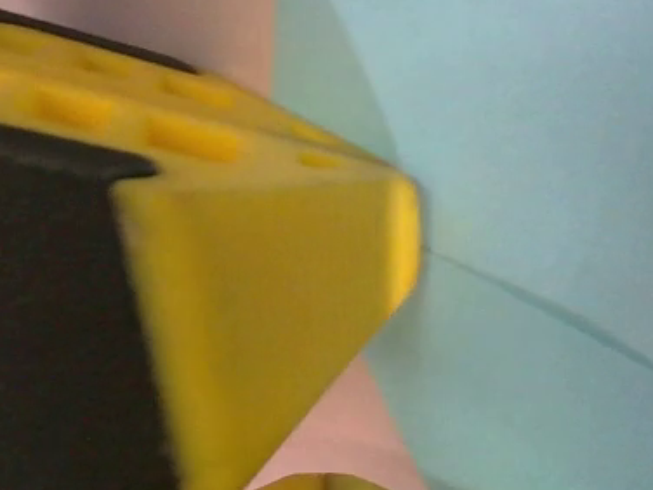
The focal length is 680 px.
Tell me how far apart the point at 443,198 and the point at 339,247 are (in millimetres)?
17

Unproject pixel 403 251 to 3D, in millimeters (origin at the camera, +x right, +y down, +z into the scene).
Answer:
(9, 1, 80)

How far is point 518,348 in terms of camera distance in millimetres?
80

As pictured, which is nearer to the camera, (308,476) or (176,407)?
(176,407)

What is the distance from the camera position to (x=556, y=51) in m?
0.065

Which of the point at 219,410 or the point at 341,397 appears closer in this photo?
the point at 219,410

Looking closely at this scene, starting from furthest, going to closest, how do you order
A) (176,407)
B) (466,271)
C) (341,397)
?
1. (341,397)
2. (466,271)
3. (176,407)

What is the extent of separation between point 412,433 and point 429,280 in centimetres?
2.6

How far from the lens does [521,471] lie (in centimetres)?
8.6

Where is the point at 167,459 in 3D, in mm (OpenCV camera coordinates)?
(-15, 20, 62)

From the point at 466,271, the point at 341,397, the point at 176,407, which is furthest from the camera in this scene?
the point at 341,397

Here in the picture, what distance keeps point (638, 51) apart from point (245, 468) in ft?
0.172

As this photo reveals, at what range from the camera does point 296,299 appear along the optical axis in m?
0.066

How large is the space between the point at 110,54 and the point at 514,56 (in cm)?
5.1

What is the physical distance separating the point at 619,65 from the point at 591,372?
33mm

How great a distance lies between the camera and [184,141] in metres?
0.072

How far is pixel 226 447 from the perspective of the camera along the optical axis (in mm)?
63

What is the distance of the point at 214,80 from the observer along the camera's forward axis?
0.315 ft

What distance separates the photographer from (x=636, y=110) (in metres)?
0.062

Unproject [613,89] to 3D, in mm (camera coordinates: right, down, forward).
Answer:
(26, -14, 63)

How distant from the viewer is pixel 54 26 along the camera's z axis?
94mm

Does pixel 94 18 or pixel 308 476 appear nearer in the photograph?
pixel 308 476

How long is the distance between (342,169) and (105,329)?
0.031 m
